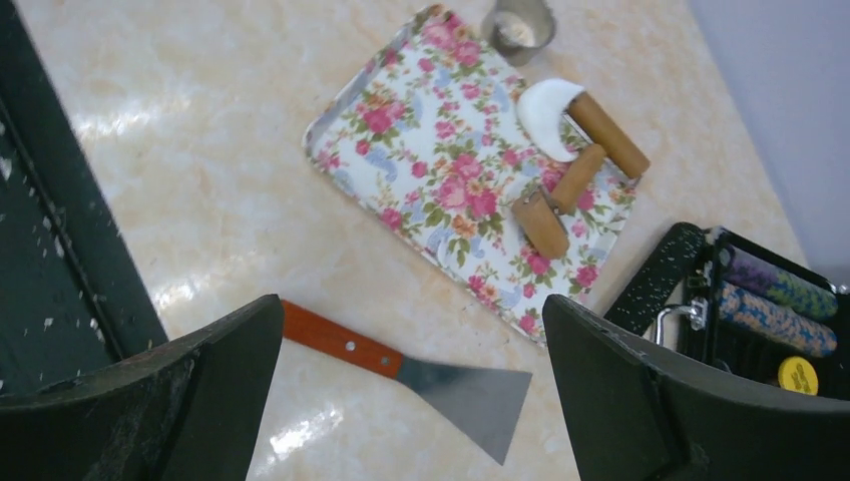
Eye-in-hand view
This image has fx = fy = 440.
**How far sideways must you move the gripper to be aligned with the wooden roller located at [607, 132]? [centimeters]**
19.4 cm right

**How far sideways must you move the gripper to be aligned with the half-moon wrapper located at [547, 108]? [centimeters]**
12.5 cm right

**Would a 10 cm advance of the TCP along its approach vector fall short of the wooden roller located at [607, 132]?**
yes

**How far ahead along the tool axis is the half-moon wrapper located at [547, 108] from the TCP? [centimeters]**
29.5 cm

